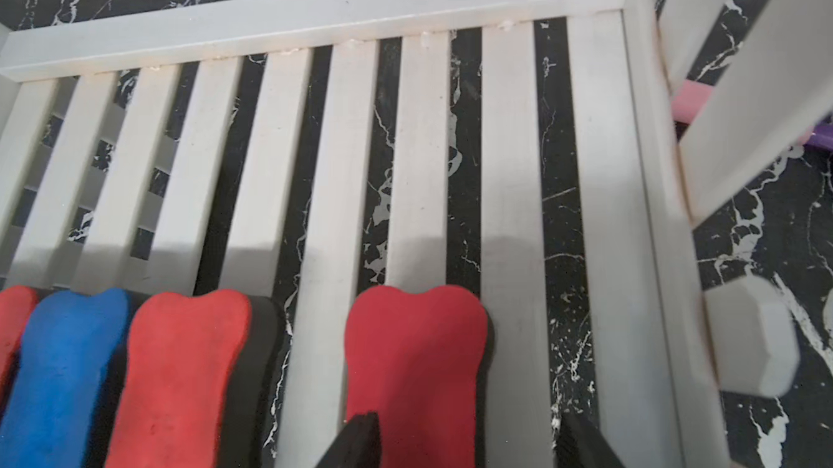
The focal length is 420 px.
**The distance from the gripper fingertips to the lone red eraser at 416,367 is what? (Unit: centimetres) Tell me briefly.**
approx 2.2 cm

